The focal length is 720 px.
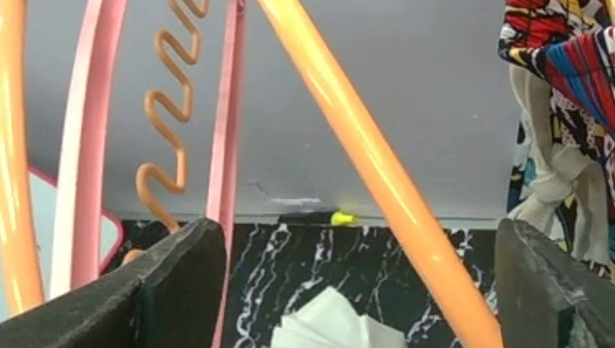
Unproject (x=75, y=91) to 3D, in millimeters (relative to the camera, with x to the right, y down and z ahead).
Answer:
(-83, -30, 271)

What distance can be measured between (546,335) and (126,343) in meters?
0.053

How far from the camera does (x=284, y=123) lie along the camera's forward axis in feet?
2.500

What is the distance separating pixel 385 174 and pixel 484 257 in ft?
1.706

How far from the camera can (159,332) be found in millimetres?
105

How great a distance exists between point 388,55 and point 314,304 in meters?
0.260

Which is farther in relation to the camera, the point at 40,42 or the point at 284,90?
the point at 40,42

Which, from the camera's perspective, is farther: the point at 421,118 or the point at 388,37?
the point at 421,118

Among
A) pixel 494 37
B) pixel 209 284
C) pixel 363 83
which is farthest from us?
pixel 363 83

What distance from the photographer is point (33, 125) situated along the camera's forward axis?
91.0 cm

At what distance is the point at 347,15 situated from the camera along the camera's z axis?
24.33 inches

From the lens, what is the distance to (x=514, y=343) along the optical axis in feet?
0.376

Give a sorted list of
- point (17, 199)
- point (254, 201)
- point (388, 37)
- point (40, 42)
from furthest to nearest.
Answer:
point (254, 201)
point (40, 42)
point (388, 37)
point (17, 199)

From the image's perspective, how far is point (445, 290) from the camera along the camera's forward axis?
20.6 cm

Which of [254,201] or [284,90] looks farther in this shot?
[254,201]

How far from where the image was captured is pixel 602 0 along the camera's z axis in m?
0.325

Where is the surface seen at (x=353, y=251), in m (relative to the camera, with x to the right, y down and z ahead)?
(0.052, 0.081, 0.770)

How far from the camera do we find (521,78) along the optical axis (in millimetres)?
293

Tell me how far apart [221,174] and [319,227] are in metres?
0.459

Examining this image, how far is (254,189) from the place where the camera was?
0.864m

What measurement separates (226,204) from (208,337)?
0.231 metres

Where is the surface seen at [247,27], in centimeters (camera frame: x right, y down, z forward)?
(-5.4, -13.8, 67.8)

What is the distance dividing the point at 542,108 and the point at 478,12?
29.6 centimetres
